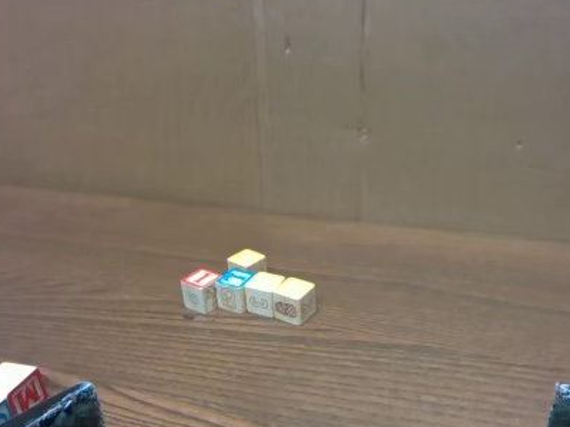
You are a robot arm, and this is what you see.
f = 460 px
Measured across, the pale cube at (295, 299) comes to 3.7 cm.
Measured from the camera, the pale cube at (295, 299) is 41.9 cm away.
